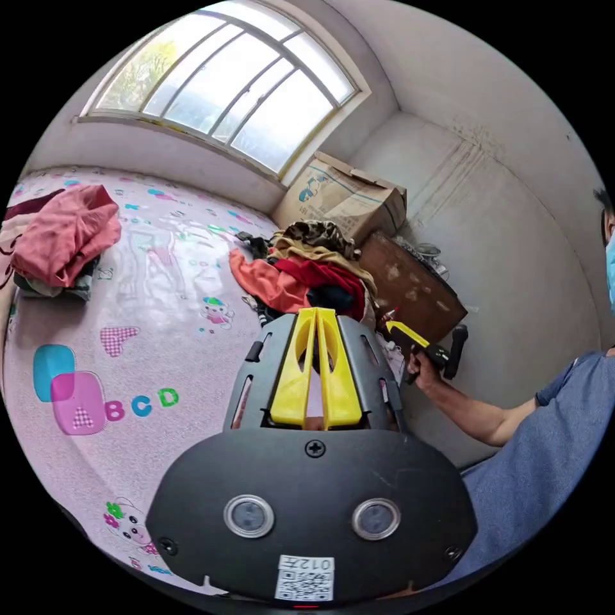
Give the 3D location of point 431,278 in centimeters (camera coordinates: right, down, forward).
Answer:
(84.5, -23.3, 109.3)

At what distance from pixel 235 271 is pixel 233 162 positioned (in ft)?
4.491

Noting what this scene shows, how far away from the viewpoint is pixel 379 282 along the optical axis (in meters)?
1.285

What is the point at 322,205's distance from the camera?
4.630 ft

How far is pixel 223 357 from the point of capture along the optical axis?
38.9cm

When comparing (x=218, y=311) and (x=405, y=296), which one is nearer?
(x=218, y=311)

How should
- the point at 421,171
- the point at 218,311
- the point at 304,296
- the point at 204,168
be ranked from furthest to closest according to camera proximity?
the point at 421,171 → the point at 204,168 → the point at 304,296 → the point at 218,311

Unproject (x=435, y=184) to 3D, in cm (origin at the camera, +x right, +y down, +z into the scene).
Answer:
(136.8, -139.5, 140.8)

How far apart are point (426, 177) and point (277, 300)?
220.7cm

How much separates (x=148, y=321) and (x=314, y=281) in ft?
1.767

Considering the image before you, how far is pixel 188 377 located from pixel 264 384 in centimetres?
33.6

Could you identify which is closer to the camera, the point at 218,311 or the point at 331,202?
the point at 218,311

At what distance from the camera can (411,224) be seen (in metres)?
1.611

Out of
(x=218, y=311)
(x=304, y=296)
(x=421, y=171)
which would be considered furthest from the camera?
(x=421, y=171)

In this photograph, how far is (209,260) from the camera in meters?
0.620

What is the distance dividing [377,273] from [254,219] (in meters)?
1.165

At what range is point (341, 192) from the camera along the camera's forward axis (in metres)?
1.376

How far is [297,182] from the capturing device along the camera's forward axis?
5.308 feet

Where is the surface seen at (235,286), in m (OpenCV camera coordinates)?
(-0.276, -0.092, 0.619)

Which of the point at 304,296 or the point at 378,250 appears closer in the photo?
the point at 304,296

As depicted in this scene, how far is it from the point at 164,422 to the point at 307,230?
833 mm

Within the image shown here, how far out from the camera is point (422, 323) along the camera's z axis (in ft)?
3.770

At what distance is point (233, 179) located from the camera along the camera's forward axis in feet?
4.418
